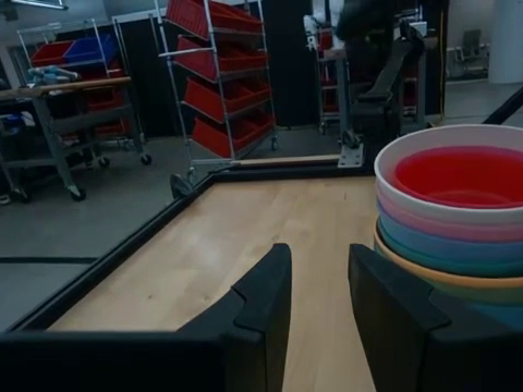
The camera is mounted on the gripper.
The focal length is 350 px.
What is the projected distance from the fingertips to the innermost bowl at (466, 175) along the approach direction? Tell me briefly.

233mm from the fingertips.

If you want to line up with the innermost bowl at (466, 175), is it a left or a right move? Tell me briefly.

Easy: right.

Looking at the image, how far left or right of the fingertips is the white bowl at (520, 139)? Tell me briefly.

Something like 192mm right.

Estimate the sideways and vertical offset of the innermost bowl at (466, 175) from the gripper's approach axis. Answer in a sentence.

Shift 160mm right and 39mm down.

